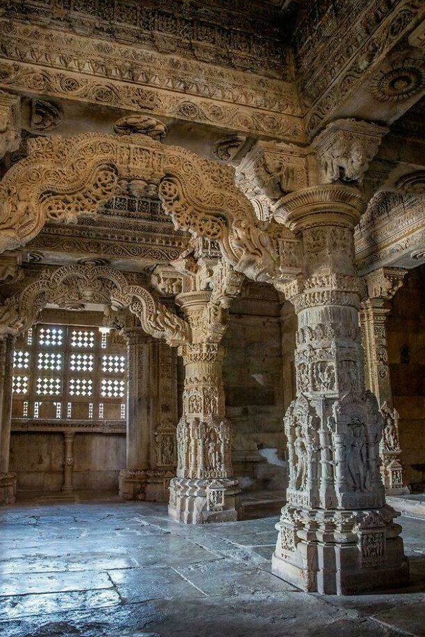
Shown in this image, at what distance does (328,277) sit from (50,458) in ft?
33.5

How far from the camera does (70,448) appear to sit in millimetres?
12967

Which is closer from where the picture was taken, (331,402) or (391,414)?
(331,402)

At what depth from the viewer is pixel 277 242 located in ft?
17.0

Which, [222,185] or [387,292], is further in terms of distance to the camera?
[387,292]

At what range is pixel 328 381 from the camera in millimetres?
4751

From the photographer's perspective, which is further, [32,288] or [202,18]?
[32,288]

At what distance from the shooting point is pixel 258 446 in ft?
39.6

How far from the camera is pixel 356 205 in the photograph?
5248mm

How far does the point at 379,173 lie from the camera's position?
5.59 m

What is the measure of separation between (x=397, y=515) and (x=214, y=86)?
4095 mm

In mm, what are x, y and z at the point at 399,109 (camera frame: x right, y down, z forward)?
(1619, -1810, 4708)

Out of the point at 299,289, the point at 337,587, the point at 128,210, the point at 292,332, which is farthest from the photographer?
the point at 292,332

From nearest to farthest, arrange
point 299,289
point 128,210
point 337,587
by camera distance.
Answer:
point 337,587
point 299,289
point 128,210

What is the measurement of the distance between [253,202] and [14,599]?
4060mm

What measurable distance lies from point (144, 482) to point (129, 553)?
494 centimetres

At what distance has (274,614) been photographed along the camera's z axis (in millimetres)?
3884

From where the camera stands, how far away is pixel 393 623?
11.8 feet

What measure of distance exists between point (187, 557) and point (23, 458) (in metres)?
8.28

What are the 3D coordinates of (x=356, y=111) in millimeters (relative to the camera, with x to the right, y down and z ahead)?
(1246, -1785, 4702)

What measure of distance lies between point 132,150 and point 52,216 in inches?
37.2

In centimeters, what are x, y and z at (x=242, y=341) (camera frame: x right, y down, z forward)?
(69, 53, 1248)

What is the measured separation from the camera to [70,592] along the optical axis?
4.51m
